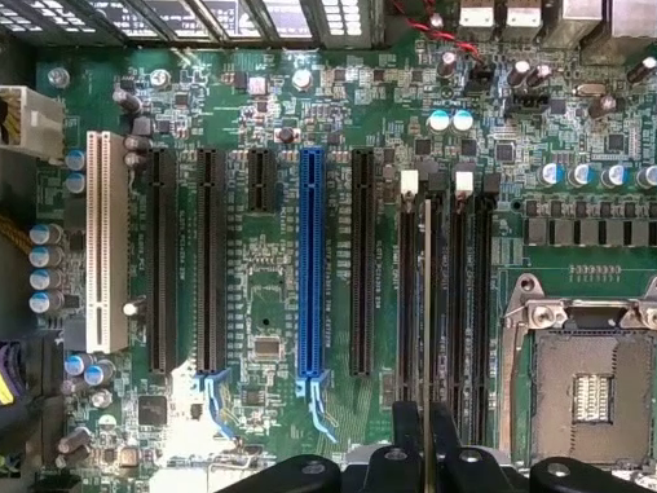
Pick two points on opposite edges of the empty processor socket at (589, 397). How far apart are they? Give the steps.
Physical size ≈ 4.9 cm
Opposite edges: (536, 395), (652, 400)
Size in pixels = √((652 - 536)² + (400 - 395)²) = 116 px
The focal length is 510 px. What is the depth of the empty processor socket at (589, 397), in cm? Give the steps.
Depth = focal length · physical size / size in pixels = 510 · 4.9 / 116 = 21.5 cm
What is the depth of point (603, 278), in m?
0.209
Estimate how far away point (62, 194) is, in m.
0.208
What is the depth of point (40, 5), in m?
0.173
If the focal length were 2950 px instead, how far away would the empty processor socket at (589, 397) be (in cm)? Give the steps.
Depth = focal length · physical size / size in pixels = 2950 · 4.9 / 116 = 124.6 cm
